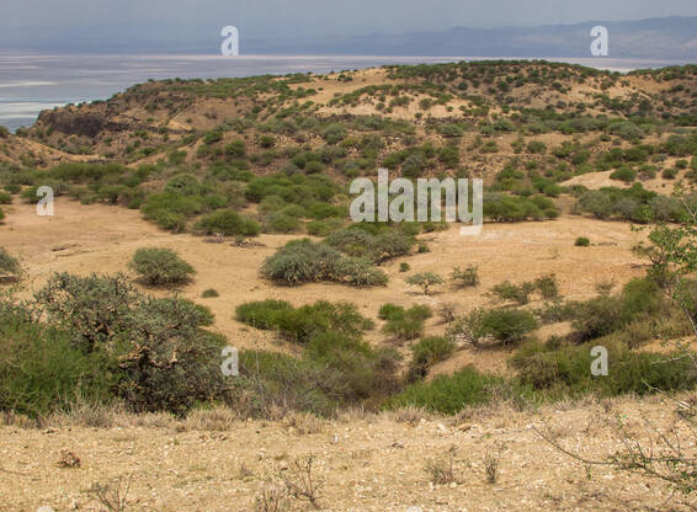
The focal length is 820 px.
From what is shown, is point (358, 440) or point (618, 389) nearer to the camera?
point (358, 440)

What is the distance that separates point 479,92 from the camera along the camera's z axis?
65.1 m

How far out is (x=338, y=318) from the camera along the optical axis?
1748 cm

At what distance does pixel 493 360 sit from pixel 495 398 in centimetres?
478

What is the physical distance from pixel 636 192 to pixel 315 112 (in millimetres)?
28189

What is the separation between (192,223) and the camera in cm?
2862

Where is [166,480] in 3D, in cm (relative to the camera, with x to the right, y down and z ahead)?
(-149, 187, 695)

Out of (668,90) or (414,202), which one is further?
(668,90)

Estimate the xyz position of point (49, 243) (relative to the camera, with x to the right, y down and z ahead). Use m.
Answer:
(-9.14, -0.40, 26.09)

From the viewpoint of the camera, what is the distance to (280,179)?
123ft

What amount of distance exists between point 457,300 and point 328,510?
13.5 meters

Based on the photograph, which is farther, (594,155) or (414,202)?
(594,155)

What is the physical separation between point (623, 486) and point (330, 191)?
3001 cm

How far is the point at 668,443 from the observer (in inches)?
263

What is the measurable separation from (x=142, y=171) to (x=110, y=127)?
2568 cm

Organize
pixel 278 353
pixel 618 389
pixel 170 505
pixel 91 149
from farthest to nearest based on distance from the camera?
1. pixel 91 149
2. pixel 278 353
3. pixel 618 389
4. pixel 170 505

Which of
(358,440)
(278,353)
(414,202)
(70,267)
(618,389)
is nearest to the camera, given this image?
(358,440)

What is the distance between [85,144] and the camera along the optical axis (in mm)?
62632

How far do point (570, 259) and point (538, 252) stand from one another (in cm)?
129

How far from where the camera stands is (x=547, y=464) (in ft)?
23.2

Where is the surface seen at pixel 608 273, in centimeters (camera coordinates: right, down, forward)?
(666, 45, 2029)

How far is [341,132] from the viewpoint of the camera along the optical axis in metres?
47.4

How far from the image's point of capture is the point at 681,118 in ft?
172
